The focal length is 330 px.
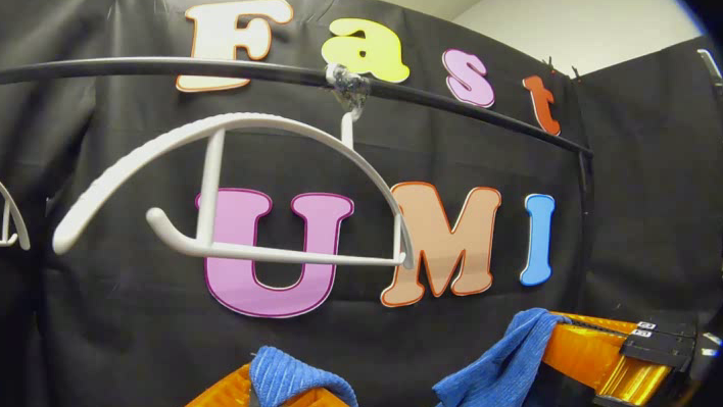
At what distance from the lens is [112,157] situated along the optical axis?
20.33 inches

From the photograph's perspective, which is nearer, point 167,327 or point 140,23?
point 167,327

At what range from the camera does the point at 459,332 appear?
71.6 cm

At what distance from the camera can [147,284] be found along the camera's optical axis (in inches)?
19.85

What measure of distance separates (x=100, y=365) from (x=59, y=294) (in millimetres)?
188

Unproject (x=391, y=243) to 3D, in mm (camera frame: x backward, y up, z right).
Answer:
(-686, -94, 66)

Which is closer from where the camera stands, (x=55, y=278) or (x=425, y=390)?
(x=55, y=278)

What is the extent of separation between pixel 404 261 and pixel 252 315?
1.206ft

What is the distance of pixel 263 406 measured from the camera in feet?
0.301

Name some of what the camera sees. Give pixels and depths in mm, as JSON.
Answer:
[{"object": "blue garment", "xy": [293, 374], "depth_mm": 114}, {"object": "black rail", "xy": [186, 68], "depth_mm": 206}]

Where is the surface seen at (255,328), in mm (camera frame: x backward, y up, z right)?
(-568, -280, -194)

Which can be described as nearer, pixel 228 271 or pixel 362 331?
pixel 228 271

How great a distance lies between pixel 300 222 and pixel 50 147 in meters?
0.522

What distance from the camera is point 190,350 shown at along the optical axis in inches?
20.18

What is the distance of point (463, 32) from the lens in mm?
976

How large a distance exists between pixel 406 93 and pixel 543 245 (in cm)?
75.7

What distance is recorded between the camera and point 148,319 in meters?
0.490

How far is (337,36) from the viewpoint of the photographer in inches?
29.68
